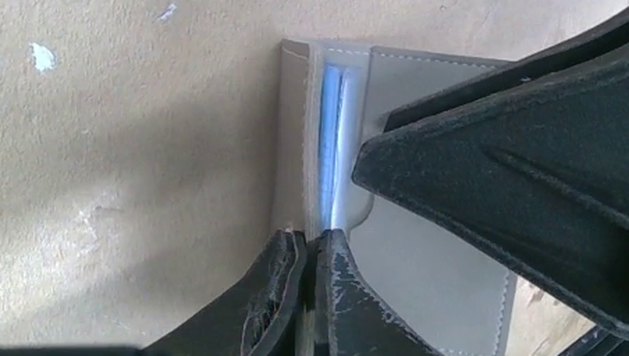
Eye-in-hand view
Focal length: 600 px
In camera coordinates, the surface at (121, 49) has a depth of 6.6 inches.
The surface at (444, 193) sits 5.9 inches from the camera.
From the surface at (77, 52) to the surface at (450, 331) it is 5.5 inches.
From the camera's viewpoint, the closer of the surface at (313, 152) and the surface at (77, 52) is the surface at (313, 152).
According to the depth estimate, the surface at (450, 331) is 7.6 inches from the camera.
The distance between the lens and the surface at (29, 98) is 6.2 inches.
